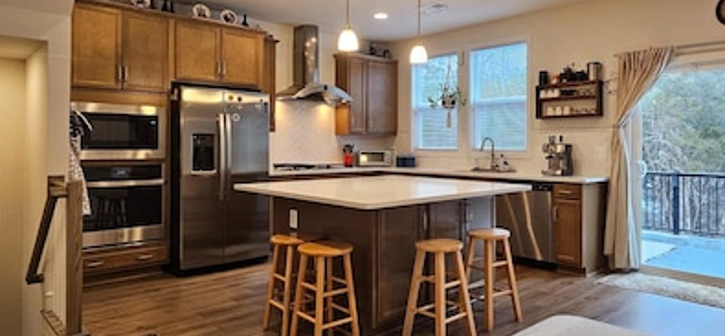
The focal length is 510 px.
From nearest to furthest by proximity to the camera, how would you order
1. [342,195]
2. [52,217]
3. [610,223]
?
[342,195] < [52,217] < [610,223]

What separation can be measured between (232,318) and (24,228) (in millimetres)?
2225

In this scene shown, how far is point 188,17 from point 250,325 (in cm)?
299

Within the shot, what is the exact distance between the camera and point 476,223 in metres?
3.78

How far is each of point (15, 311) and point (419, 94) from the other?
4785 millimetres

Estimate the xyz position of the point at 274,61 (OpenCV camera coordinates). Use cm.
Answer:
(-97, -122, 587)

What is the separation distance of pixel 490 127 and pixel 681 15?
234 centimetres

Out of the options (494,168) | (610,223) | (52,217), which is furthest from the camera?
(494,168)

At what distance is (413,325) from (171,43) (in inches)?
133

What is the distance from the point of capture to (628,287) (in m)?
4.15

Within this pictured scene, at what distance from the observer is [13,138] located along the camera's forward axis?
181 inches

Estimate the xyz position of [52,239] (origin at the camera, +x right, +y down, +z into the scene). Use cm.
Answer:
(-217, 50, 386)

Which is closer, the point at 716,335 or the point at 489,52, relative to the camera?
the point at 716,335

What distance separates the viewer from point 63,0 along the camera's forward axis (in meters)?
3.74

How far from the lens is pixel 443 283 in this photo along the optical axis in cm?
303

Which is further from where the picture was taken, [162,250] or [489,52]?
[489,52]

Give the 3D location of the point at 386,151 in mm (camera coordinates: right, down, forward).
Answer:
(364, -239, 7087)

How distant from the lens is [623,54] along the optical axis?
178 inches

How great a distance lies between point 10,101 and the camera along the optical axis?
14.9ft

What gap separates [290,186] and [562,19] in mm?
3452

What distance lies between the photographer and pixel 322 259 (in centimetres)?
296

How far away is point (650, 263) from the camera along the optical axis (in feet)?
15.2
